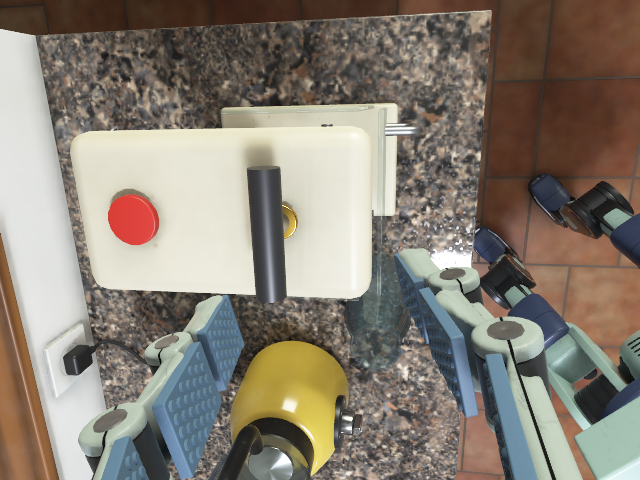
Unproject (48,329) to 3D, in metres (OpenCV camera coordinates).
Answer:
(-0.407, 0.134, 0.669)

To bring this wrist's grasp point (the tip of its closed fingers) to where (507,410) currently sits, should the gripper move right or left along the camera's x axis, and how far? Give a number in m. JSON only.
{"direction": "right", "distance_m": 0.036}

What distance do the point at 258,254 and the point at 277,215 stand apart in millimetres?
26

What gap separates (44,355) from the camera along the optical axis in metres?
0.658

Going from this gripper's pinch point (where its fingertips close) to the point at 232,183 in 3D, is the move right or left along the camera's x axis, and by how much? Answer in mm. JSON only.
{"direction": "left", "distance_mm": 57}

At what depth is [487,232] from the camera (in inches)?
57.95

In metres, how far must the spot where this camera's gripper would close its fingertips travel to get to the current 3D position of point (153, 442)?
0.071

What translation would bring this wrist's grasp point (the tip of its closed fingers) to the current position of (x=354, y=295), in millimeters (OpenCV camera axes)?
(25, 8, 144)

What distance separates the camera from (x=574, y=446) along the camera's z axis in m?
1.698

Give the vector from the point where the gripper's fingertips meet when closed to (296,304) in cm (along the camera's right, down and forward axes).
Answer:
(-3.5, 6.9, 52.2)

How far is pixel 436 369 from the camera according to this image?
68.5 cm

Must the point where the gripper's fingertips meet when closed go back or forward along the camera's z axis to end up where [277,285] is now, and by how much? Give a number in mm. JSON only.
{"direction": "forward", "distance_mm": 100}

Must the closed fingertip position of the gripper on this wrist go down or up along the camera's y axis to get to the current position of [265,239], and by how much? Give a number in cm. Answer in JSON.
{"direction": "up", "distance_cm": 3.1}

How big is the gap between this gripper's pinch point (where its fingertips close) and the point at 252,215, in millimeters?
107

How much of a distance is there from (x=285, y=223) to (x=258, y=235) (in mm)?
30

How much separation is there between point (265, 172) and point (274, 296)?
7.5 cm

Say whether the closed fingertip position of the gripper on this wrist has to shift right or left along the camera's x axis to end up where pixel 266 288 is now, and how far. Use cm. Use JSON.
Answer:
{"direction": "left", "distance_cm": 3.1}

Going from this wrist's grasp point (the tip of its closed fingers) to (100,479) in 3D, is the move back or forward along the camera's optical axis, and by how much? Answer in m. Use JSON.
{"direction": "back", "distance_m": 0.075}

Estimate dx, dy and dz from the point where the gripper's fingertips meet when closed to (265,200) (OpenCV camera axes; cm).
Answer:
(-3.0, -5.3, 8.4)

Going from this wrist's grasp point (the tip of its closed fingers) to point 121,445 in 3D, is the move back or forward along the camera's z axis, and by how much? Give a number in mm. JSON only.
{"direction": "back", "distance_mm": 65}
